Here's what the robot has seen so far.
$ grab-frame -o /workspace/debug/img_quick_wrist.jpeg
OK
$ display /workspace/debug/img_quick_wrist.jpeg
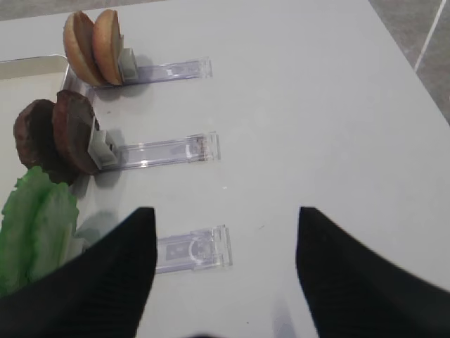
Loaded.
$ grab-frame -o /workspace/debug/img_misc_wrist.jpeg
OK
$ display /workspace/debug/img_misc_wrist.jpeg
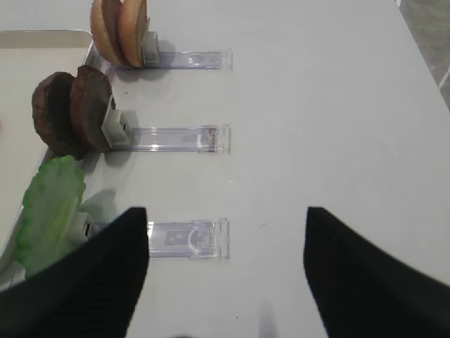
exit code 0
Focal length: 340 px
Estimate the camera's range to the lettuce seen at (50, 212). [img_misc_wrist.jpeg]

That's 0.264 metres.

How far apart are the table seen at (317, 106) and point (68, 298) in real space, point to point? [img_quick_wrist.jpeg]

That's roughly 0.418 metres.

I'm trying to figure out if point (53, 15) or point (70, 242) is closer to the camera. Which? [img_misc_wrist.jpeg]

Point (70, 242) is nearer.

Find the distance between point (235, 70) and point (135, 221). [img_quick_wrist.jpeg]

Somewhere around 0.421 metres.

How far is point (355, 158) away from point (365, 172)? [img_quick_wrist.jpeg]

Around 0.022 metres, point to point.

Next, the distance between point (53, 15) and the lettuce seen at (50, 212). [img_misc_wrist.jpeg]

About 0.437 metres, straight-line.

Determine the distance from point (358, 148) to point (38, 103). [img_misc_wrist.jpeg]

0.349 metres

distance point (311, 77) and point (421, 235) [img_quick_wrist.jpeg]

Roughly 0.247 metres in a straight line.

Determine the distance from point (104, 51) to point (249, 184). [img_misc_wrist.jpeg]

0.252 metres

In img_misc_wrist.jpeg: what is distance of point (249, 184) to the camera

Its depth is about 0.377 metres.

